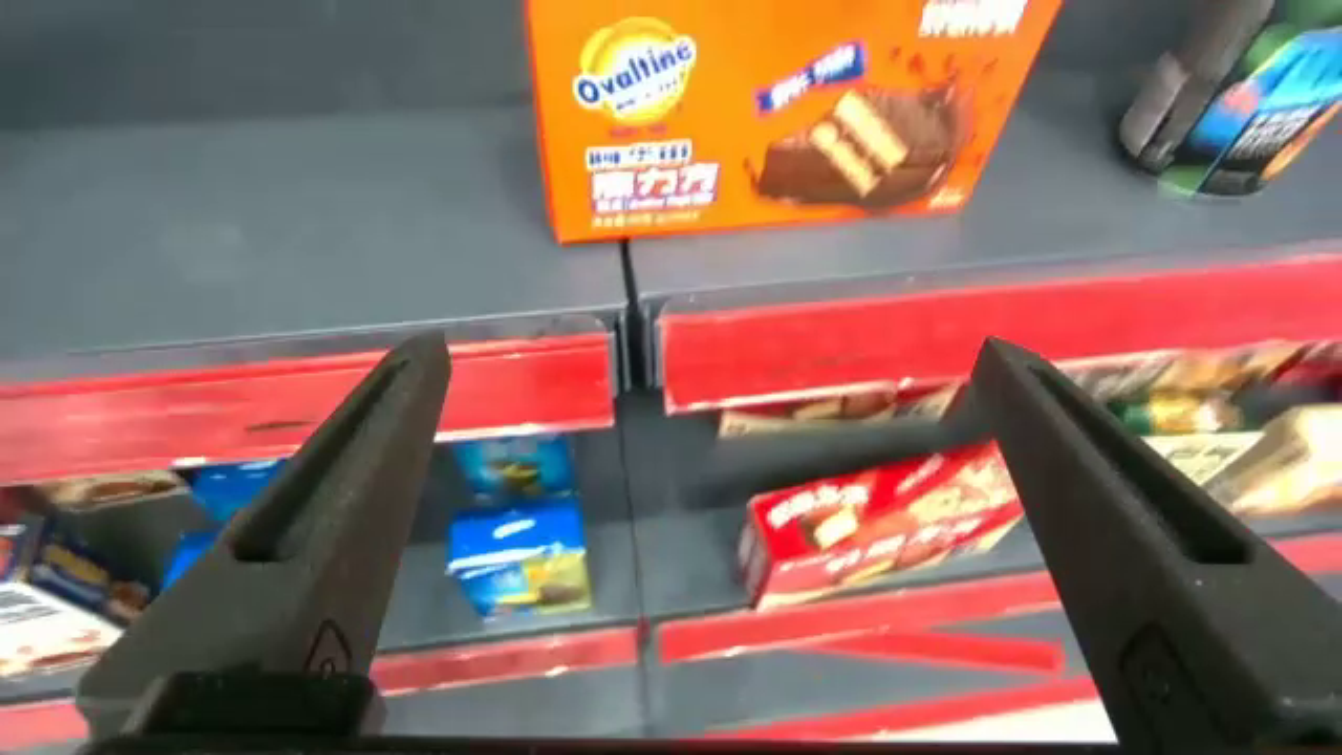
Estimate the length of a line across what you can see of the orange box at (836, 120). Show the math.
Actual size ≈ 17.6 cm
Opposite edges: (539, 120), (1005, 120)
Size in pixels = 1005 - 539 = 466 px
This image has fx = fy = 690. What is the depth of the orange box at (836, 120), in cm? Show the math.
Depth = focal length · actual size / size in pixels = 690 · 17.6 / 466 = 26.1 cm
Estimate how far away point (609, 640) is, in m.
0.601
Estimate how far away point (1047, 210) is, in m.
0.297
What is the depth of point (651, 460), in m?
0.686
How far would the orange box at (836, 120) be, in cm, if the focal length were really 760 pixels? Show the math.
Depth = focal length · actual size / size in pixels = 760 · 17.6 / 466 = 28.7 cm
